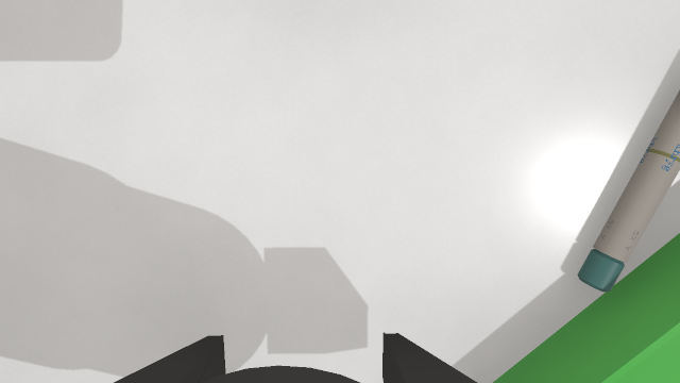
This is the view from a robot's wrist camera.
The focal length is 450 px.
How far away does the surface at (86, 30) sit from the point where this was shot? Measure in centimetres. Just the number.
13.2
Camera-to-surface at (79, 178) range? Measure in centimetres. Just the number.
14.0
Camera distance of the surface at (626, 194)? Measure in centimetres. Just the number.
13.6
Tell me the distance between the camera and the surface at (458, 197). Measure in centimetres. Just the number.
14.2
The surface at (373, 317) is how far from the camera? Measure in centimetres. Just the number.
14.9
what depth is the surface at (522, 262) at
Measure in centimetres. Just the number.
14.6
